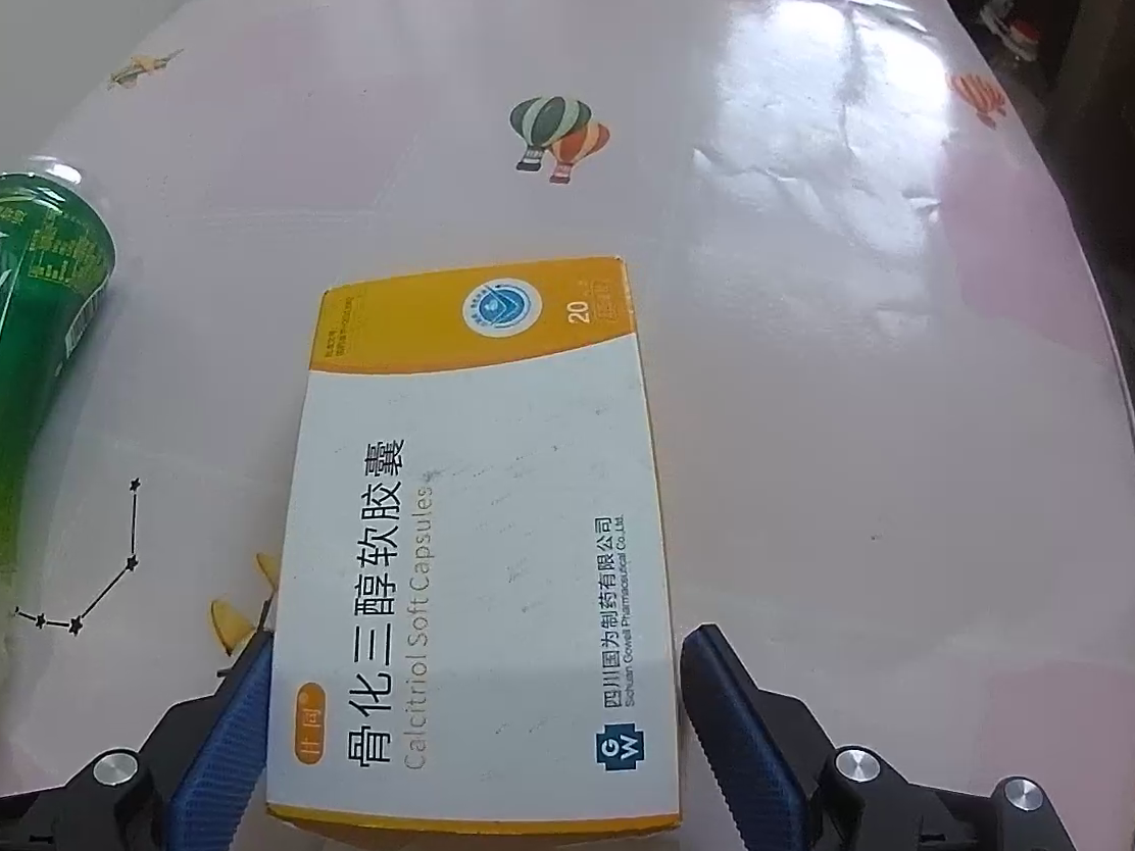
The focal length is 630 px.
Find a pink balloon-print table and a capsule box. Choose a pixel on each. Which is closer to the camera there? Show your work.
Pink balloon-print table: pixel (831, 343), depth ≈ 14.5 cm
Capsule box: pixel (484, 537), depth ≈ 10.5 cm
Comparison: 10.5 < 14.5
Closer: capsule box
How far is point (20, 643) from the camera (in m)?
0.148
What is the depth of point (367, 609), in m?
0.102
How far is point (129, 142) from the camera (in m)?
0.249
